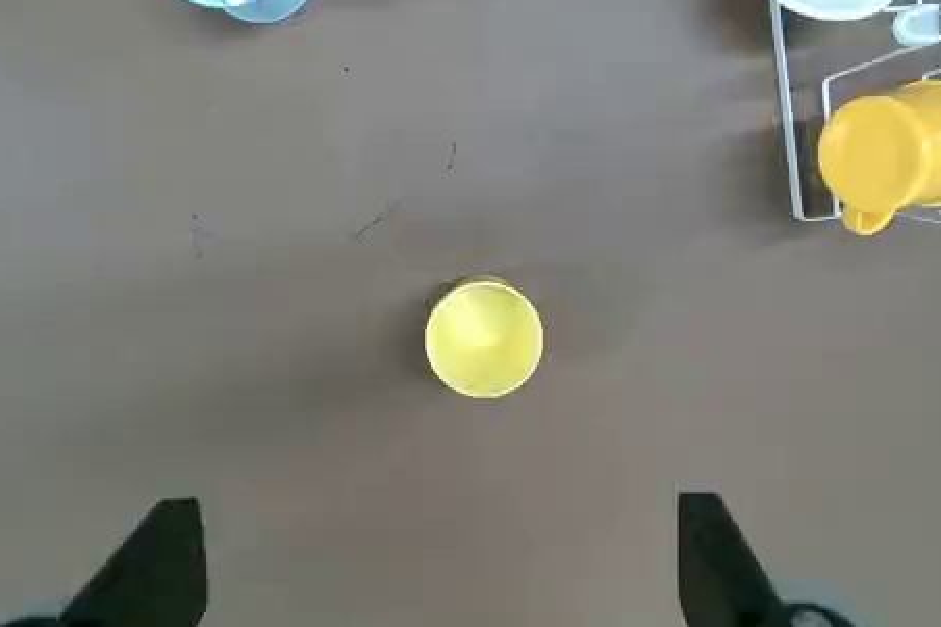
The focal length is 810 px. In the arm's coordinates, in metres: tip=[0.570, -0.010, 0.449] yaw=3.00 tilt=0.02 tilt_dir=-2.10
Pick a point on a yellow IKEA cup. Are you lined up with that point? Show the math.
Yellow IKEA cup: pixel (902, 148)
Going straight down, the gripper lands at: (478, 231)
Error right in the image ~ 0.231 m
Error up in the image ~ 0.060 m
Image right, in the arm's axes = (cos(yaw), sin(yaw)) = (cos(3.00), sin(3.00)) = (-0.990, 0.141)
Image up, in the arm's axes = (-sin(yaw), cos(yaw)) = (-0.141, -0.990)
Move = error right * image right + error up * image up = 0.231 * (-0.990, 0.141) + 0.060 * (-0.141, -0.990) = (-0.237, -0.027) m
New position = tip + move = (0.570, -0.010) + (-0.237, -0.027) = (0.333, -0.037) m
Distance to move = sqrt((-0.237)**2 + (-0.027)**2) = 0.239 m
Lined up (within 0.02 m)? 0.239 >= 0.02, so no
